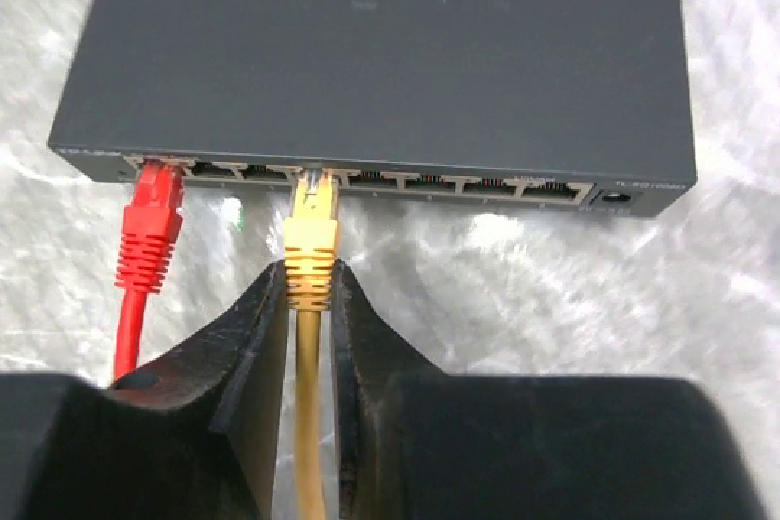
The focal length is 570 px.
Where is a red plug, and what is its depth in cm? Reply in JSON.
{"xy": [152, 227], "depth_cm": 15.3}
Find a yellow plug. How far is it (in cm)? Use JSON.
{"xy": [311, 227], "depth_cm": 14.0}
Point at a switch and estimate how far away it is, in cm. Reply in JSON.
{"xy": [390, 23], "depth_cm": 15.7}
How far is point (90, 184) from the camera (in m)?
0.20
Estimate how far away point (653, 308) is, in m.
0.17
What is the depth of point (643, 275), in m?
0.17
